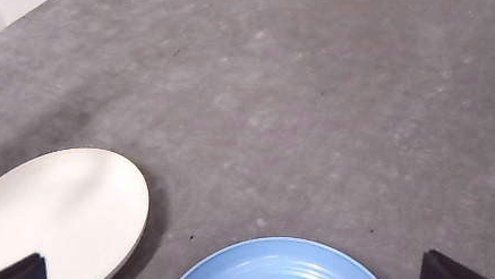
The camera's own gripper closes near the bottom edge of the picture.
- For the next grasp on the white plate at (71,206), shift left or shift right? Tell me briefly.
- Confirmed: left.
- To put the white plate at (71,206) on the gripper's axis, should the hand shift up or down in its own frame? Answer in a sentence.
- It's down.
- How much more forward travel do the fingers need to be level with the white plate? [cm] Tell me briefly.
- About 36.7 centimeters along the axis.
